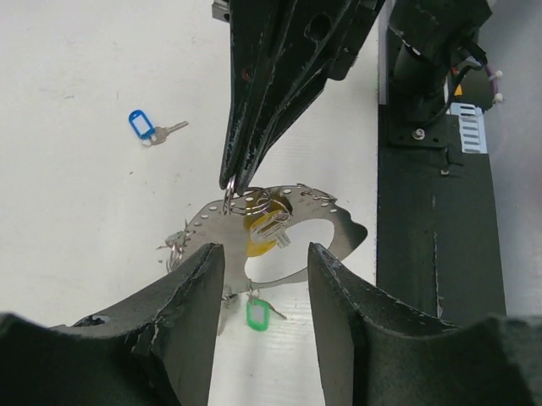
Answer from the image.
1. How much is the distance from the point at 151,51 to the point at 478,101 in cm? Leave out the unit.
44.9
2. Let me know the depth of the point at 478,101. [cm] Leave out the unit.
47.0
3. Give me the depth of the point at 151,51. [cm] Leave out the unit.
52.3
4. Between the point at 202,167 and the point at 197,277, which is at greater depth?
point at 202,167
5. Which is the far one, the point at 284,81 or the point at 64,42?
point at 64,42
